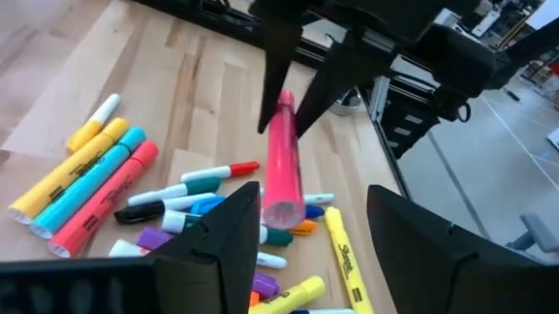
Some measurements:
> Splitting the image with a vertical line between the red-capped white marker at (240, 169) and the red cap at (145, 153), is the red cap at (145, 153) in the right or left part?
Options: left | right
left
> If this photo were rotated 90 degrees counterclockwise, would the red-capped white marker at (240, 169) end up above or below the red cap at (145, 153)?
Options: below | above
above
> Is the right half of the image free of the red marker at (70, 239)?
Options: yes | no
yes
